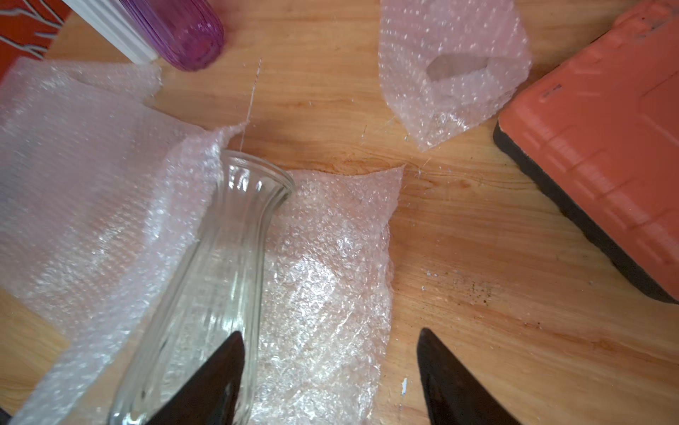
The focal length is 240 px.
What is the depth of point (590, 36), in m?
0.266
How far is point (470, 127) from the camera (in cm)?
22.5
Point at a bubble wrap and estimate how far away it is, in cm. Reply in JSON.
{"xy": [453, 46], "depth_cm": 17.5}
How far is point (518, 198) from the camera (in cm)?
23.7
